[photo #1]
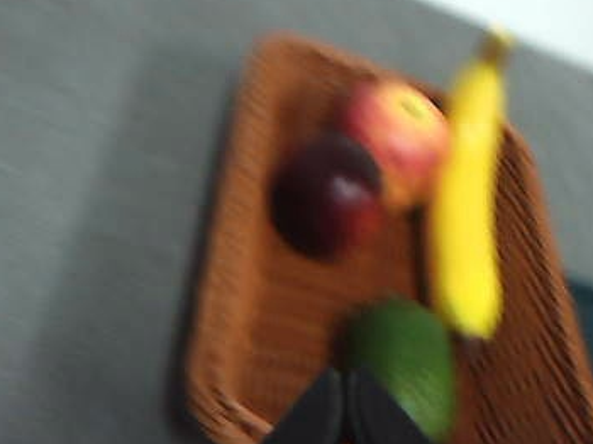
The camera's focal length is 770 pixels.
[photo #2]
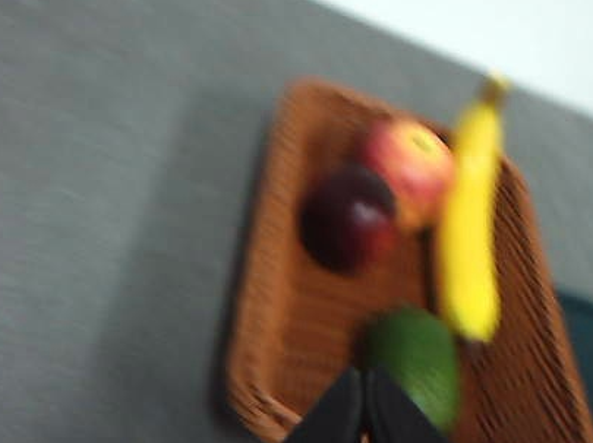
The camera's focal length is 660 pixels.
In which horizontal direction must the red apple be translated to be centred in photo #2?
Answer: Left.
